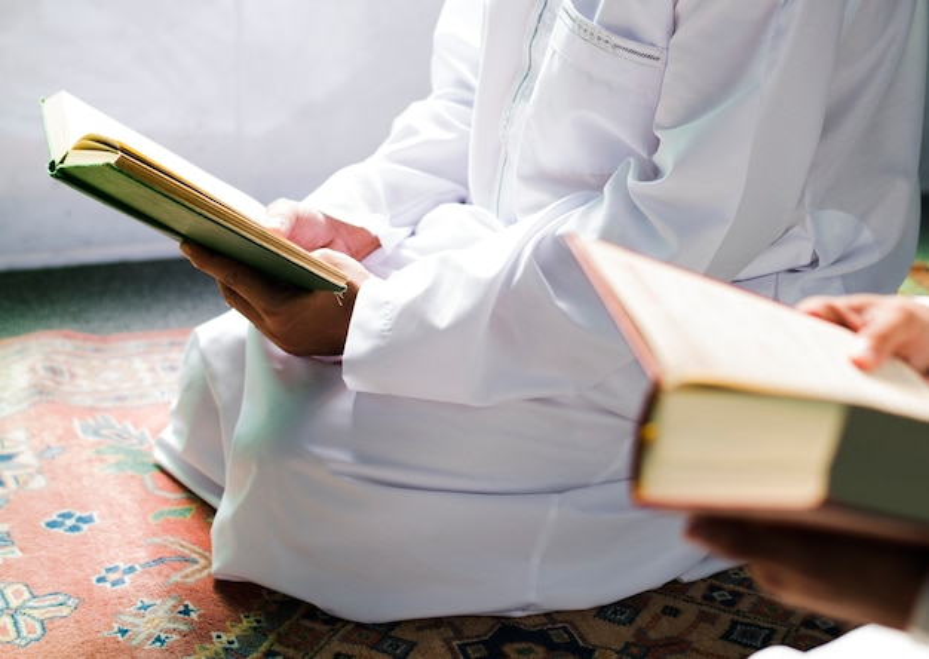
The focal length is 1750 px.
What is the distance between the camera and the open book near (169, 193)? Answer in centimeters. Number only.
122.0
